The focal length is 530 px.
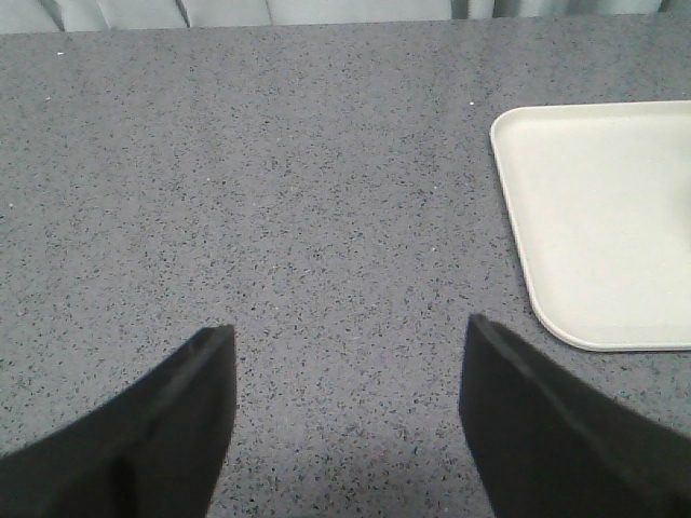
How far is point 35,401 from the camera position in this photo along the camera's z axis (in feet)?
1.028

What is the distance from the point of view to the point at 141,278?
365 millimetres

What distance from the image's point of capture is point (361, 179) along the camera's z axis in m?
0.414

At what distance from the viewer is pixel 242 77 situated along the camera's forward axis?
50.6cm

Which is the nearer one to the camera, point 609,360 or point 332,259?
point 609,360

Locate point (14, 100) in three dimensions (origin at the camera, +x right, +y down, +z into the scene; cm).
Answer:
(-31.0, -12.5, 49.9)

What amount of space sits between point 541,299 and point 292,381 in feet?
0.537

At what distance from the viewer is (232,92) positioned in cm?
49.2

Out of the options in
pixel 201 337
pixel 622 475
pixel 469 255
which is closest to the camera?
pixel 622 475

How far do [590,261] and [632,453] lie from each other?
31.2cm

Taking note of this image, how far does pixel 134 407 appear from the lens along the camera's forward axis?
7.8 centimetres

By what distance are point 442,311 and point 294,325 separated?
0.095 metres

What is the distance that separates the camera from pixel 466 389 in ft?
0.381

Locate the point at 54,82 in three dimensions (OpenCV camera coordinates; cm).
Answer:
(-28.1, -14.7, 51.4)

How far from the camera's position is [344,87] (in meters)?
0.487

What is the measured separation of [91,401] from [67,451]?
279 millimetres

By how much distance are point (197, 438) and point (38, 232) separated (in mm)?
369

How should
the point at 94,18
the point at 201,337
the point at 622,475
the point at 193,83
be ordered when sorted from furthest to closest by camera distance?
the point at 94,18
the point at 193,83
the point at 201,337
the point at 622,475

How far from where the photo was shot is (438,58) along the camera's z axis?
50.9cm

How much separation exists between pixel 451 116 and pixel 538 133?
2.83 inches

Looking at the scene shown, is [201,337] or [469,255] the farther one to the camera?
[469,255]

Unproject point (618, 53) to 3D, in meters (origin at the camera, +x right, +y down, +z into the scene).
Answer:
(0.253, -0.169, 0.498)
